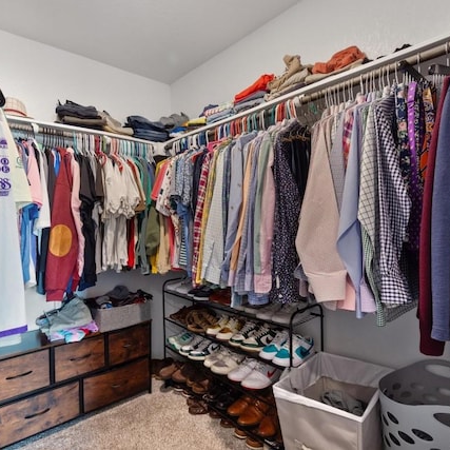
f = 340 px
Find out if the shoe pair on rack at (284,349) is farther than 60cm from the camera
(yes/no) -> Yes
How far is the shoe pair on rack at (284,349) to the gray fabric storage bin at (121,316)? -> Around 98cm
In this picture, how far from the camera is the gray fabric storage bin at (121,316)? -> Around 207cm
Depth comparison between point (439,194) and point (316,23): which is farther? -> Point (316,23)
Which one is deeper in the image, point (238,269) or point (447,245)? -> Point (238,269)
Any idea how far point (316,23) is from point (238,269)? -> Around 136cm
